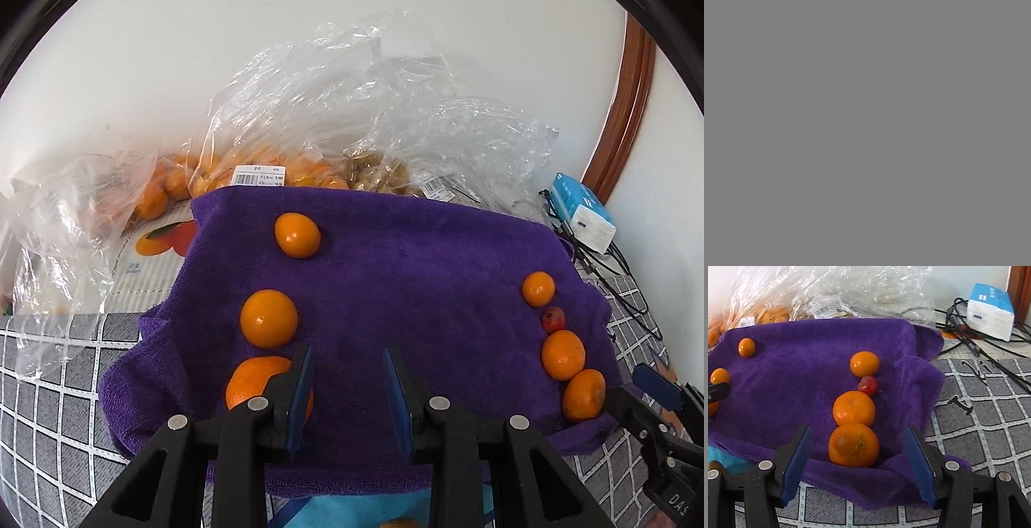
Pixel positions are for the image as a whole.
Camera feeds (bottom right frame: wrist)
The camera depth at the point at (856, 286) is 29.9 cm.
The point at (817, 353) is at a depth of 26.0 cm.
The estimated depth of the tissue pack at pixel (991, 312) from the camera is 24.7 cm.
The checked grey cloth at pixel (978, 417) sits 17.9 cm from the camera.
From the viewpoint of this photo, the strawberry at pixel (867, 386) is 19.4 cm away.
The direct distance between the checked grey cloth at pixel (978, 417) and the tissue pack at pixel (991, 312) works out to 19.4 cm.
The point at (914, 405) lies at roughly 16.0 cm from the camera.
The point at (895, 268) lies at roughly 26.0 cm from the camera.
